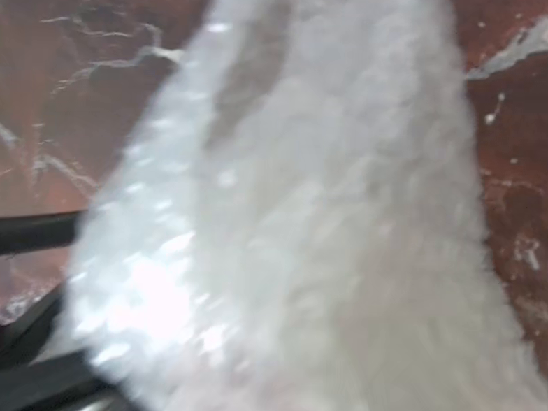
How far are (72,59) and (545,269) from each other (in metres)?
0.227

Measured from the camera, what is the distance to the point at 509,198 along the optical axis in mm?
126

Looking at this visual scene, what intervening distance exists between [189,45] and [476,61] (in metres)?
0.113

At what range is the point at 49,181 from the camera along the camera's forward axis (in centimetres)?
28.7

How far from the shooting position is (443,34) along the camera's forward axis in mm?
128

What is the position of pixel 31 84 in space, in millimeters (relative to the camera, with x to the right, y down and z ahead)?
(-129, -61, 275)

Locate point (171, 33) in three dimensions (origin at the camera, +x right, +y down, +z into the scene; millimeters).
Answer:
(-40, -64, 197)

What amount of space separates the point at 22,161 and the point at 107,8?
124 millimetres

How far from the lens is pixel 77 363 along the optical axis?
0.105 meters

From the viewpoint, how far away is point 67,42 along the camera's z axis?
245 mm

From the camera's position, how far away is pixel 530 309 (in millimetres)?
128

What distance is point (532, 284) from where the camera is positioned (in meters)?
0.127

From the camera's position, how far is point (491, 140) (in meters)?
0.126

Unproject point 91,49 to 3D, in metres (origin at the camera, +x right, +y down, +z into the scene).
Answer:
(-0.083, -0.068, 0.233)

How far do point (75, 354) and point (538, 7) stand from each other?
0.435 feet

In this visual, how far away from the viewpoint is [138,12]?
0.678ft
